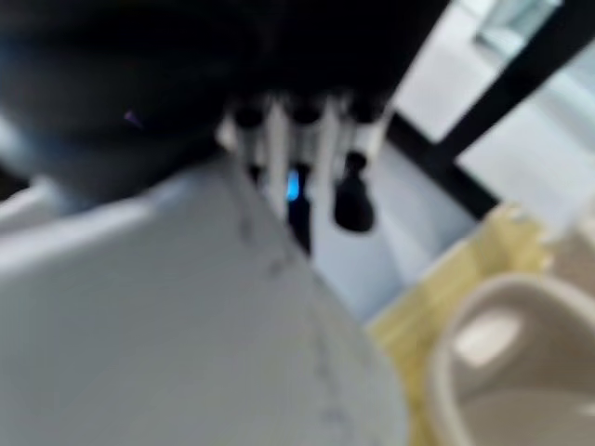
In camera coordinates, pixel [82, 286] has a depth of 0.07 m.
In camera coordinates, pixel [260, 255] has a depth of 0.08 m.
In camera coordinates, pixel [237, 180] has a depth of 0.07 m.
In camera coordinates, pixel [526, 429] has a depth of 0.21 m.
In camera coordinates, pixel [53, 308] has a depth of 0.07 m.
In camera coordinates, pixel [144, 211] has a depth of 0.06 m.
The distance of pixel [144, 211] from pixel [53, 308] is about 0.03 m.
